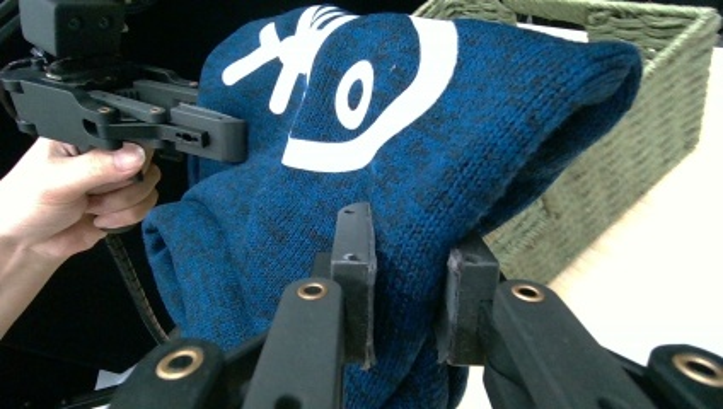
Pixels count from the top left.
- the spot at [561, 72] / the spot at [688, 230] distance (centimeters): 28.3
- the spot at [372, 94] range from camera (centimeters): 10.9
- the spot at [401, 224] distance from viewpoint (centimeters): 8.4
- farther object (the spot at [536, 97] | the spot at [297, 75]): spot at [297, 75]
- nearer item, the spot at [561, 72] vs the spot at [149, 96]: spot at [561, 72]
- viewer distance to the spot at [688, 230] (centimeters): 26.9
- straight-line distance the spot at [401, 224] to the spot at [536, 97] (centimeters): 3.8
